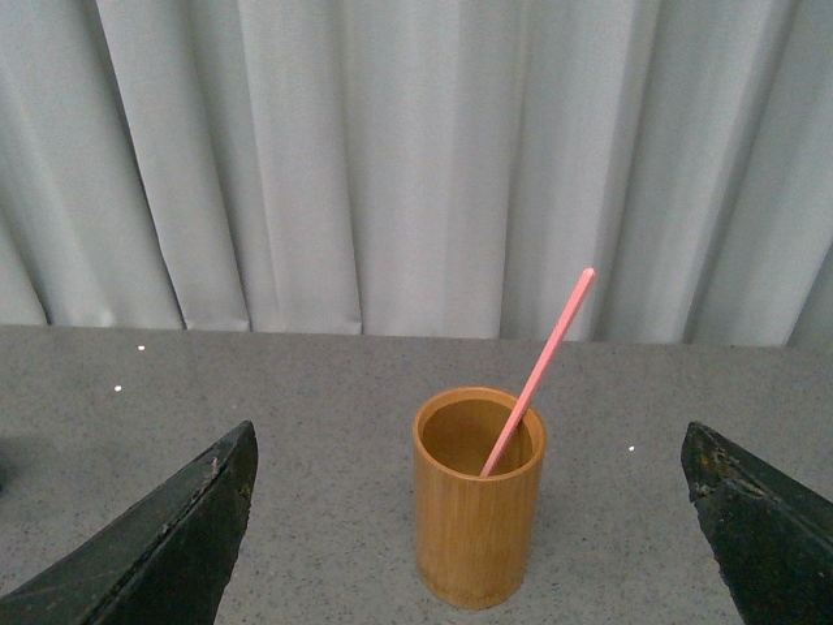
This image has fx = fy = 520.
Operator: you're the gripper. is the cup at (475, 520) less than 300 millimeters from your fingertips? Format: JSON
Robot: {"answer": true}
